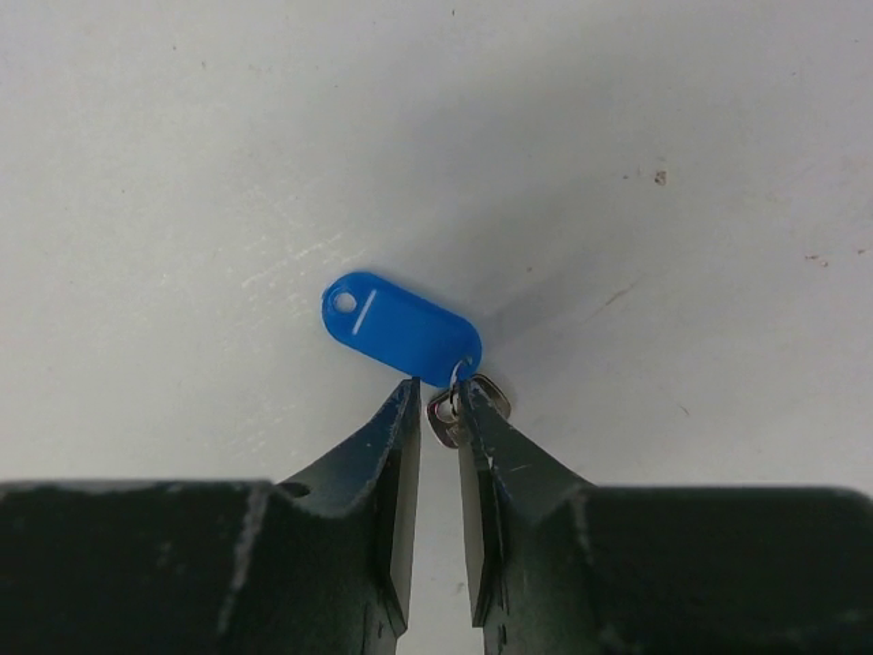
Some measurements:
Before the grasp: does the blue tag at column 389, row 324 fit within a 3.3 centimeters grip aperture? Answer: yep
